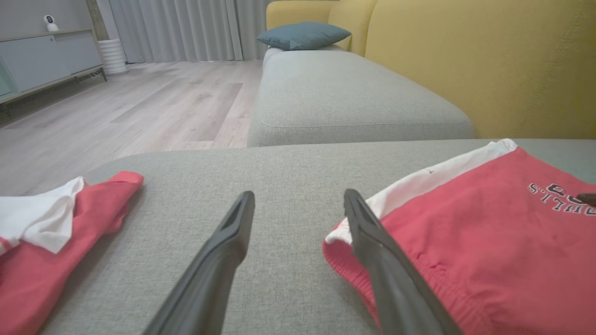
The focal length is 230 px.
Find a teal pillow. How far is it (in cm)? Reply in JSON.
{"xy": [305, 35], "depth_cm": 141.9}
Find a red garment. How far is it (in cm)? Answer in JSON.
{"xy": [493, 234], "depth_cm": 15.1}
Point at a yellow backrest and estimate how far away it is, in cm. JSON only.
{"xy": [499, 52], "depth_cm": 51.3}
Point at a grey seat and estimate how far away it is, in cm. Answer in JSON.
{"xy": [292, 298], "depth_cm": 15.2}
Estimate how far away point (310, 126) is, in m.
0.509
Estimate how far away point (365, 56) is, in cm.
137.1
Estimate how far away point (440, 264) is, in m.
0.122
